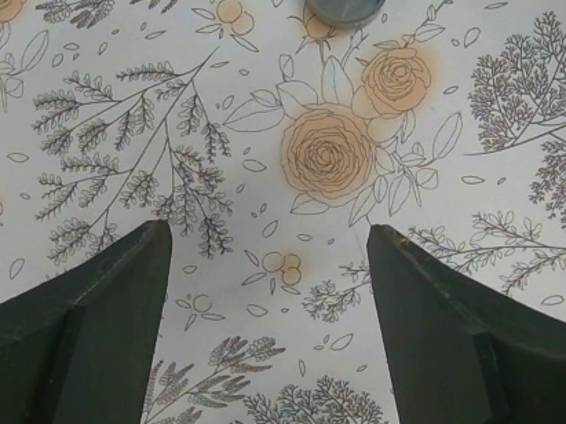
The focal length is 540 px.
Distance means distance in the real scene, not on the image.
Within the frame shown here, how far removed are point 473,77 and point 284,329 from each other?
131 millimetres

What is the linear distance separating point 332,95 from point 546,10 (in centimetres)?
8.9

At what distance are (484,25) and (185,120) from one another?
0.418 ft

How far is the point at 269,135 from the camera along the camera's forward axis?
225 mm

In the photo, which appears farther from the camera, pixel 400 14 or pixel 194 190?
pixel 194 190

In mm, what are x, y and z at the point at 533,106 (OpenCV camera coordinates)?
(99, -42, 213)

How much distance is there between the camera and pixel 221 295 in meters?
0.239

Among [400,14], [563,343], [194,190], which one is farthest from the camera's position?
[194,190]

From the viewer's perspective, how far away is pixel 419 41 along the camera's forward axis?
0.213 m

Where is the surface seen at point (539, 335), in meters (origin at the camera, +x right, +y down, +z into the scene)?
(0.036, 0.017, 0.077)

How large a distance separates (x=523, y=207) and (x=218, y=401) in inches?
6.12

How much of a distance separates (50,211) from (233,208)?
0.275ft

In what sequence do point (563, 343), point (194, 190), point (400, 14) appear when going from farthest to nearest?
point (194, 190), point (400, 14), point (563, 343)

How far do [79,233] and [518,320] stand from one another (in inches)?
7.96

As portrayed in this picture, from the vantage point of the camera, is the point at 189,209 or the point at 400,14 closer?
the point at 400,14

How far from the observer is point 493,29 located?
0.209m

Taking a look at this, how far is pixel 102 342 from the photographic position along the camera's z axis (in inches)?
3.79

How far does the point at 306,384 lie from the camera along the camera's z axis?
0.793ft

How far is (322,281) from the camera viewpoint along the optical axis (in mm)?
233

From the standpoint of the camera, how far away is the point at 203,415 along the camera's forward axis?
0.817 feet

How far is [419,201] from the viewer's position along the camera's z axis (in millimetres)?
223

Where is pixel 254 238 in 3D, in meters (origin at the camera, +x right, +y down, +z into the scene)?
(-0.012, 0.011, 0.233)
